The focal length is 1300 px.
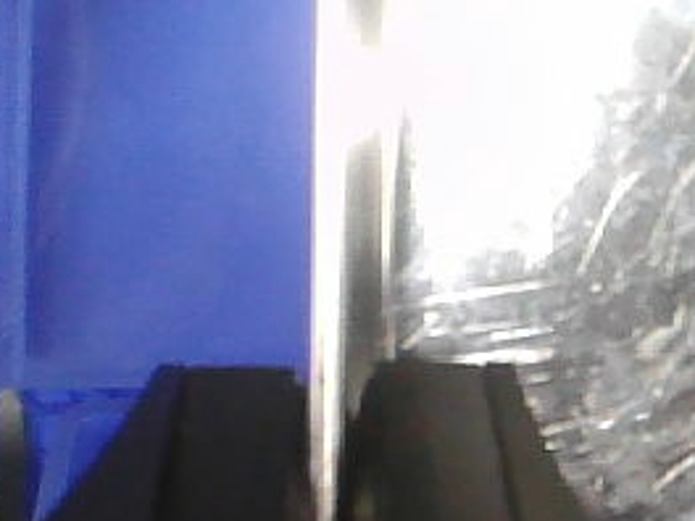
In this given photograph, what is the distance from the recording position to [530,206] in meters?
0.158

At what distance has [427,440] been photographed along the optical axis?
102mm

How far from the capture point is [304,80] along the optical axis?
292 mm

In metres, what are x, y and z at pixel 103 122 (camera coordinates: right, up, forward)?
(-0.056, 0.031, 0.295)

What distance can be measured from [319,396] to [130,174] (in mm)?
205

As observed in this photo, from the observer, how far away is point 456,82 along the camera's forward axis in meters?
0.153

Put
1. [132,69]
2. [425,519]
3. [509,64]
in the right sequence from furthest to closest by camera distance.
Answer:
1. [132,69]
2. [509,64]
3. [425,519]

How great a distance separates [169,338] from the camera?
0.345 metres

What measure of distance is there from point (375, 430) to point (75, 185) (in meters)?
0.215

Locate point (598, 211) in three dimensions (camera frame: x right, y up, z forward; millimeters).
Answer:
(30, 6, 159)

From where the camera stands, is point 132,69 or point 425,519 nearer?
point 425,519

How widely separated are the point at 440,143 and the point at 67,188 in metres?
0.173

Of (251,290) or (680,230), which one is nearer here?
(680,230)

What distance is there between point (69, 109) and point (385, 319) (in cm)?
15.9

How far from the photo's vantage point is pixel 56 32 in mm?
273

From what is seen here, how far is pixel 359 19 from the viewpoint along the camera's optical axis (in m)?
0.138

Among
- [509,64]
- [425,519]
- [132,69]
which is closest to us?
[425,519]

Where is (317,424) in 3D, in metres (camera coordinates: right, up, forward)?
(-0.003, -0.013, 0.109)

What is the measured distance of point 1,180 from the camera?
30.4 centimetres

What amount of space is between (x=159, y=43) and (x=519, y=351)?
0.147 m

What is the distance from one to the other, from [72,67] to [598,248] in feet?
0.515

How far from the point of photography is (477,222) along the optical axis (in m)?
0.157

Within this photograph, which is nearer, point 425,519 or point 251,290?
point 425,519
